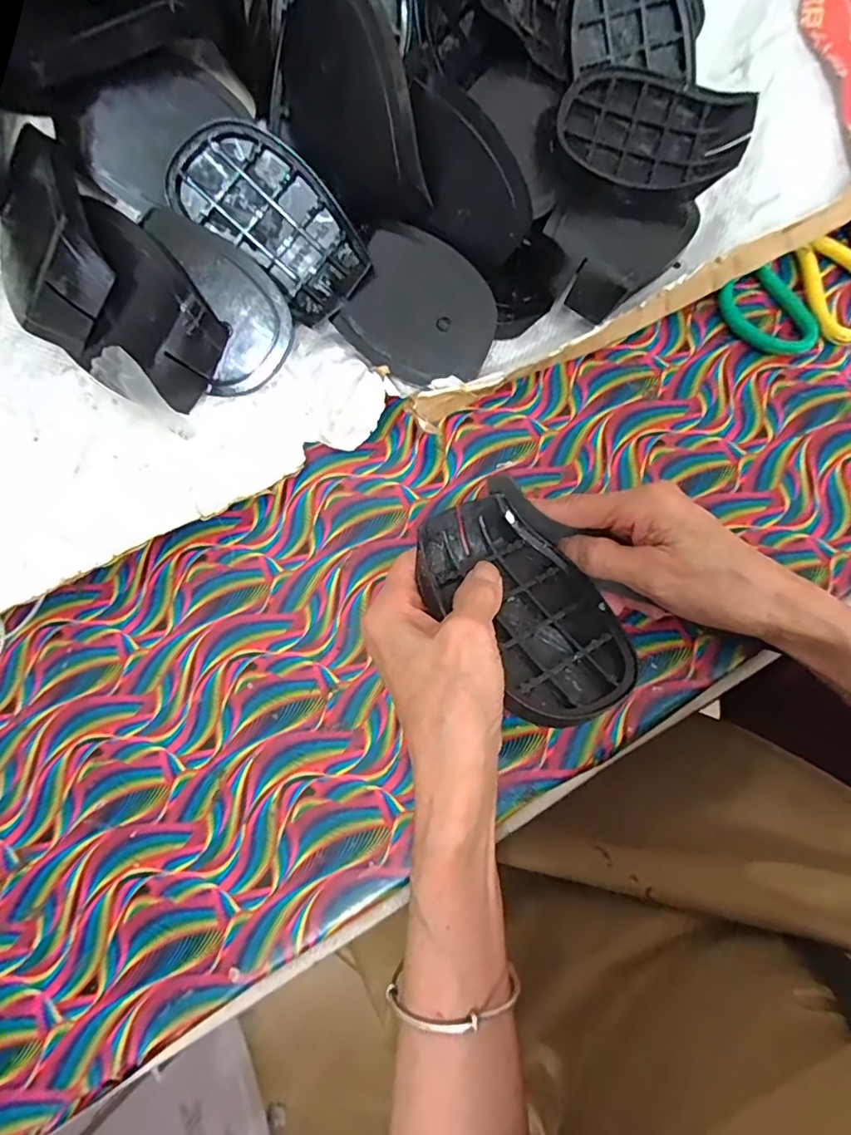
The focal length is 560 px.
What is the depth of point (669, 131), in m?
0.37
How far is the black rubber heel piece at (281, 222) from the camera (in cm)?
36.1
